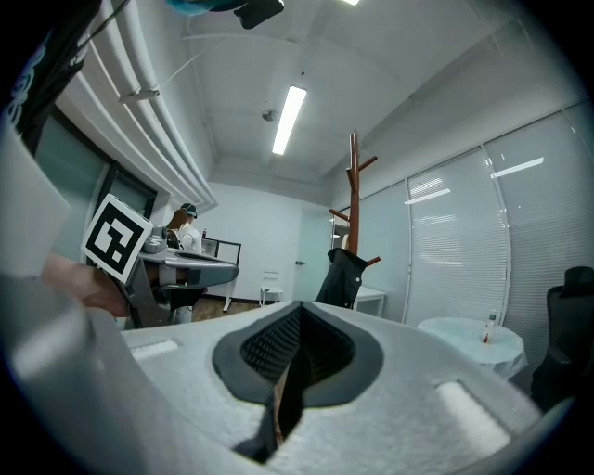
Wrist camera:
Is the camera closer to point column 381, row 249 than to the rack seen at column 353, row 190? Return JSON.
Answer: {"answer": false}
